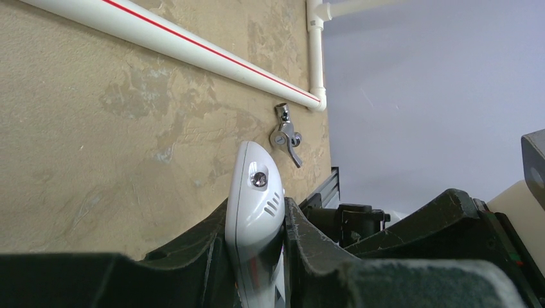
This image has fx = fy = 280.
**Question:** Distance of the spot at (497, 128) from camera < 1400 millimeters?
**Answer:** Yes.

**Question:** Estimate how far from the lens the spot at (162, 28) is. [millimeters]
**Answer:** About 198 millimeters.

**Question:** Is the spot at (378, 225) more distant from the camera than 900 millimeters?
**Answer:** No.

